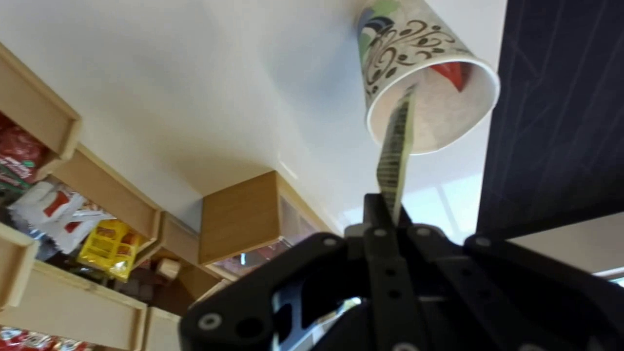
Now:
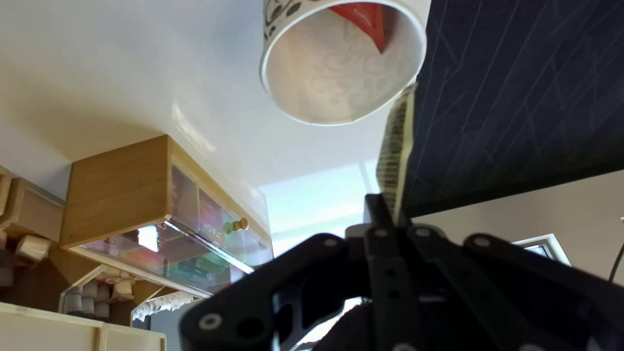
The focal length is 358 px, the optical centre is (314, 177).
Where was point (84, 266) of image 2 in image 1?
[206, 284]
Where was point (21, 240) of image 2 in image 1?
[159, 262]
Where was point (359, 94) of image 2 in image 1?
[443, 127]
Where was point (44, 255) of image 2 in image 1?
[176, 275]
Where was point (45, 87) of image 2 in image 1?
[191, 140]
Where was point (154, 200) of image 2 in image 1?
[268, 224]
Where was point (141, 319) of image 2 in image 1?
hidden
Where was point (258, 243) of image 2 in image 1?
hidden
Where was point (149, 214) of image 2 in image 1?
[266, 236]
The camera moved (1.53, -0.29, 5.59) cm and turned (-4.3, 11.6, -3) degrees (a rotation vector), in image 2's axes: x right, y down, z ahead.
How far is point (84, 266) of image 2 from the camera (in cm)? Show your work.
In image 1: (206, 284)
Lens distortion: small
Without the rotation = (206, 284) rotated by (4.3, -11.6, 3) degrees = (118, 255)
Parallax in x = 118 - 84 = 34 px
Pixels from centre = 118 - 314 = -196 px
Depth = (focal length · move right - pixels from centre · move ahead) / parallax = (358 · 1.53 - (-196) · 5.59) / 34 = (547.74 - (-1095.64)) / 34 = 1643.38 / 34 = 48.3 cm
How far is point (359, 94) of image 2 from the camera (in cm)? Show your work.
In image 1: (443, 127)
Lens distortion: small
Without the rotation = (443, 127) rotated by (4.3, -11.6, 3) degrees = (370, 107)
Parallax in y = 107 - 94 = 13 px
Pixels from centre = 107 - 177 = -70 px
Depth = (focal length · move down - pixels from centre · move ahead) / parallax = (358 · (-0.29) - (-70) · 5.59) / 13 = (-103.82 - (-391.3)) / 13 = 287.48 / 13 = 22.1 cm
